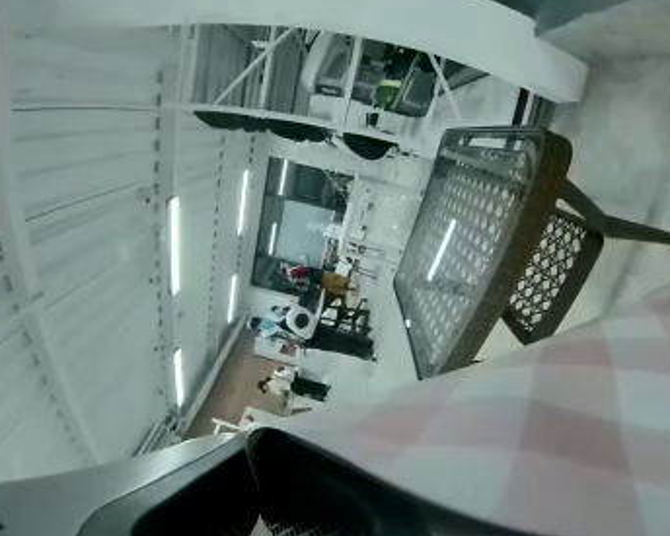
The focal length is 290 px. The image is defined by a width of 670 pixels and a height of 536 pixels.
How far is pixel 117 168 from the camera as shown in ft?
6.461

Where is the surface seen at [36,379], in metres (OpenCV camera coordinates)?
(-2.321, 0.883, 1.456)

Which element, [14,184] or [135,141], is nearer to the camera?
[14,184]

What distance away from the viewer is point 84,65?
54.20 inches

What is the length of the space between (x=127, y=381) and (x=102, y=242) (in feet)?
5.525

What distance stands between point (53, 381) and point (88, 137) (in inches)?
80.51

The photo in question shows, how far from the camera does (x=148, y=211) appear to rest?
245.8 cm

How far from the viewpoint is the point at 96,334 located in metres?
2.068

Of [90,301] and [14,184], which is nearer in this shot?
[14,184]

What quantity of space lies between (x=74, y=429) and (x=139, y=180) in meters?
2.552

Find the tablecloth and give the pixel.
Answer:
[649, 396]

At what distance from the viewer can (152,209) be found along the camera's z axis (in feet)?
8.203

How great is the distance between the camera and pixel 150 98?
210.1cm

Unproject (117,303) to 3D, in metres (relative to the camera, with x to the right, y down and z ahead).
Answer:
(-2.055, 0.321, 2.288)

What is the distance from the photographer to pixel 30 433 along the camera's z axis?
138.2 cm

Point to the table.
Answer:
(476, 238)

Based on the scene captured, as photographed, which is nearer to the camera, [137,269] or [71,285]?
[71,285]

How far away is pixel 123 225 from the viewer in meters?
2.176

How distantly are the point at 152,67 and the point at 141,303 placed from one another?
2343 millimetres
